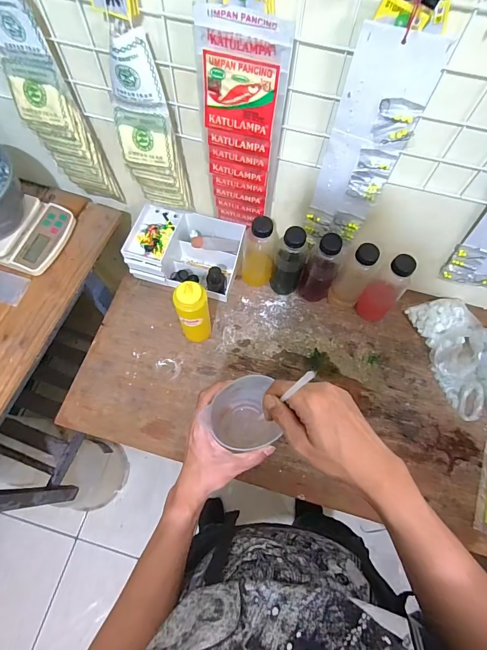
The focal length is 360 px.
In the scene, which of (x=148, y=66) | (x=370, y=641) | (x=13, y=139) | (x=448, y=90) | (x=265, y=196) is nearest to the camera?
(x=370, y=641)

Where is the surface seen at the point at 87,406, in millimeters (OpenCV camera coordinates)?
(-311, 163, 713)

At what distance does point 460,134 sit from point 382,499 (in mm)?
477

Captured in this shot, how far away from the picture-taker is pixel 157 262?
2.465ft

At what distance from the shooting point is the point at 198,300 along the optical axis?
626 millimetres

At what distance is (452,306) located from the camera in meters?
0.769

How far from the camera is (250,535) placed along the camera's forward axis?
0.441 meters

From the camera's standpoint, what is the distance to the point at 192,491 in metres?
0.455

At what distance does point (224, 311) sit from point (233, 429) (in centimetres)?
31.3

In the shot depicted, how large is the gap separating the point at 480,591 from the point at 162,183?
2.318 feet

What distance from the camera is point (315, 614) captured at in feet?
0.944

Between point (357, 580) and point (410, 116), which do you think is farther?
point (410, 116)

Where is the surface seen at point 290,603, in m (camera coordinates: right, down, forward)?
(0.039, 0.230, 0.295)

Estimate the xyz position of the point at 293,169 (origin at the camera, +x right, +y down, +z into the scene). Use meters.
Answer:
(0.086, -0.266, 0.612)

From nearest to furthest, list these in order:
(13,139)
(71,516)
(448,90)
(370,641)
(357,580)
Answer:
(370,641) < (357,580) < (448,90) < (13,139) < (71,516)

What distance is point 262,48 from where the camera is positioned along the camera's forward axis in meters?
0.424

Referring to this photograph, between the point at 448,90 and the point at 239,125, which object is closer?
the point at 448,90

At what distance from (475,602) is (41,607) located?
4.673 ft

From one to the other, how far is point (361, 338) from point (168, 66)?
610 mm

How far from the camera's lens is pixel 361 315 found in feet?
2.643

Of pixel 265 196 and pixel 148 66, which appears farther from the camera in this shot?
pixel 265 196

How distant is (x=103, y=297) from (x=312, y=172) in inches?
22.53

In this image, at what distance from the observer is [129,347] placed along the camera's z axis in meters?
0.760
